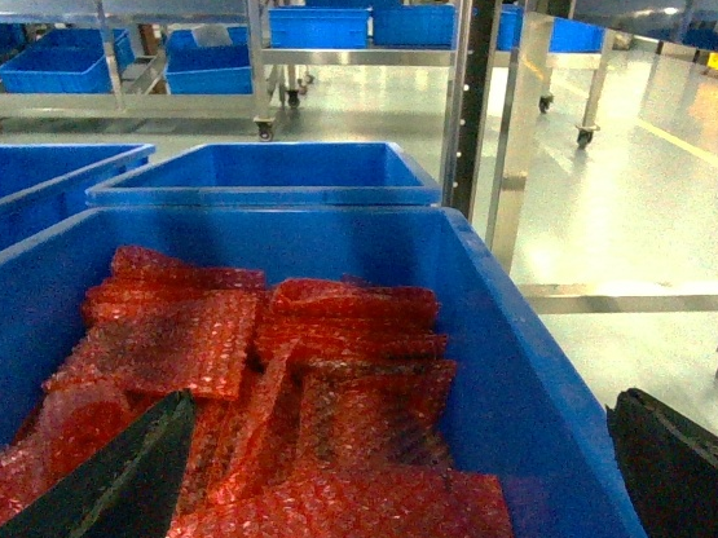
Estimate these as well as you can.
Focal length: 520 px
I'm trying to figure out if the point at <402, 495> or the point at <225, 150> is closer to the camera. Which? The point at <402, 495> is nearer the lens.
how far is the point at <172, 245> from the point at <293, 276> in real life 118 mm
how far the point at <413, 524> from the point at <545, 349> About 99 mm, straight-line.
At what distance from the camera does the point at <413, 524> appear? It's about 223 mm away.
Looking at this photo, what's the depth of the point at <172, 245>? 496 mm.
